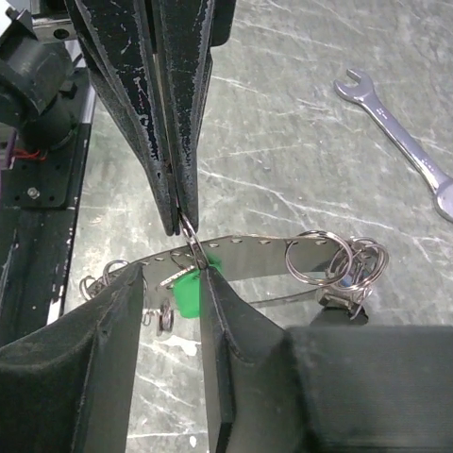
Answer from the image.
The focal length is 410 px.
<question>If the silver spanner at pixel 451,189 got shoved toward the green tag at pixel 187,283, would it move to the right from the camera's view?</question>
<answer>No.</answer>
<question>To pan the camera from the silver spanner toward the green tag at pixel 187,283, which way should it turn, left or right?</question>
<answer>Left.</answer>
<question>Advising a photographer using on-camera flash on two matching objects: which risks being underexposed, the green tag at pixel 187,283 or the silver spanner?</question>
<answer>The silver spanner.</answer>
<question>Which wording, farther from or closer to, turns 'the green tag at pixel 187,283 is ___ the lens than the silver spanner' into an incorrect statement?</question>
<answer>Farther from.</answer>
